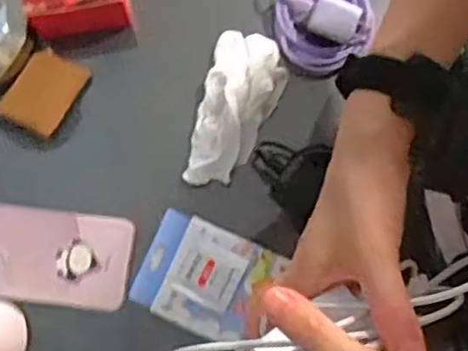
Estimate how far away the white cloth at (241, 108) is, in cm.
59.6
